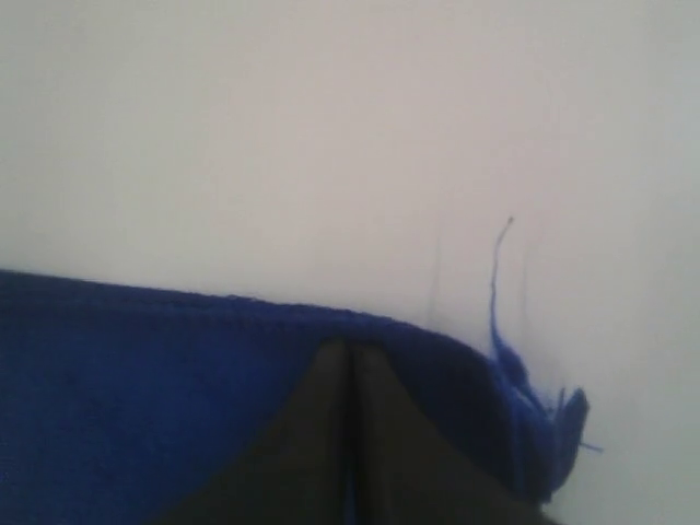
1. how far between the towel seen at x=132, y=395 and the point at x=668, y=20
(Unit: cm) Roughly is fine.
Estimated: 16 cm.
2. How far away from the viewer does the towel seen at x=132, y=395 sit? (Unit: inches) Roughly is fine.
Around 5 in.
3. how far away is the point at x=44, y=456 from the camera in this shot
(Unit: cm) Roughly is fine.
That's 13 cm.
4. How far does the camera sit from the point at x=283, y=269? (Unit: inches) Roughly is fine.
The point at x=283, y=269 sits about 5 in away.
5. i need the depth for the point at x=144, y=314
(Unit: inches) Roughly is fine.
Its depth is about 5 in.
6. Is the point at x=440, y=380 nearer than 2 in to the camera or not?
no
